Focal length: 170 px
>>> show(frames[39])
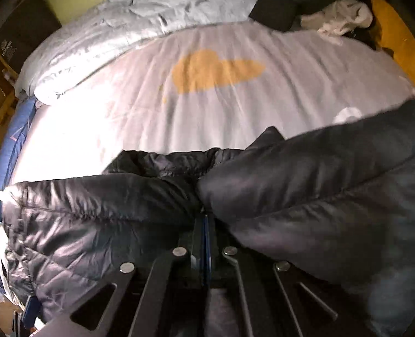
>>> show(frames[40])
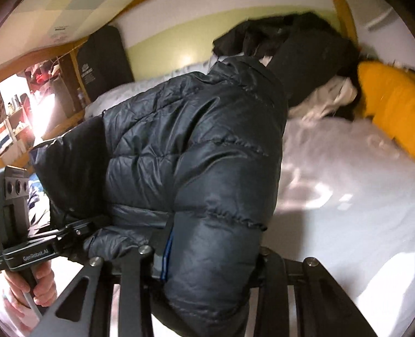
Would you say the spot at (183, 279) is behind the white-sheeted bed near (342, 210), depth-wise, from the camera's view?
nope
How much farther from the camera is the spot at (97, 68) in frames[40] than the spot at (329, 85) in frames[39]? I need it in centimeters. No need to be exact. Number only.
78
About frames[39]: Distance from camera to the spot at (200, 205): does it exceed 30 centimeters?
nope
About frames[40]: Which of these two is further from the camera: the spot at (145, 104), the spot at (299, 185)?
spot at (299, 185)
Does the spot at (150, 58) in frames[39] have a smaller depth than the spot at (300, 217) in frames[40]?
nope
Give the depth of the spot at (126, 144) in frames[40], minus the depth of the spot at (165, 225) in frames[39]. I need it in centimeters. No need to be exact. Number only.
3
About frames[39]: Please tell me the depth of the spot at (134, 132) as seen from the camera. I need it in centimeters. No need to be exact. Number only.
20
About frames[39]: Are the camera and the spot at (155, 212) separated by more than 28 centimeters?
nope
